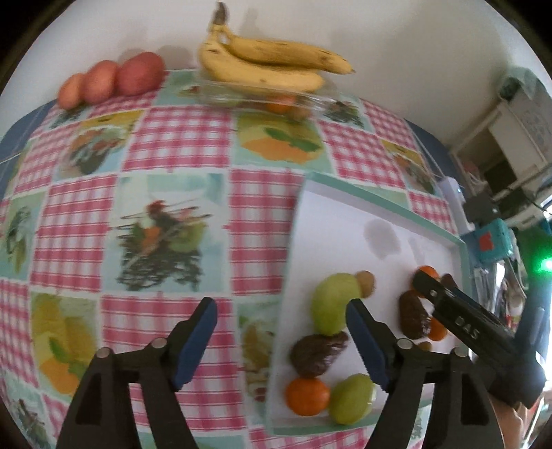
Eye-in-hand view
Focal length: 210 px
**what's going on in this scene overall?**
a black gripper is reaching over a table covered with a red and white checkered cloth with fruit prints. a pale tray on the right holds a mix of green, orange and dark fruit. bananas sit in a clear container at the back, with a row of reddish round items off to the left.

**Length of the straight line joining the white tray located at (331, 221) and the desk located at (179, 145) in mm?**
around 181 millimeters

**Can you tell how far the desk located at (179, 145) is from the camera in mm?**
around 194 millimeters

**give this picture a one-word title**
fruit

**I need to know: is the green pear located at (329, 305) over 80 millimeters from the camera? Answer yes or no.**
yes

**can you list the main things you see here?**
assorted fruit, a tray, a checkered tablecloth, black gripper fingers

**Work out how far the point at (334, 410) is from the camera's viewpoint. Answer in mm.**
around 129 millimeters

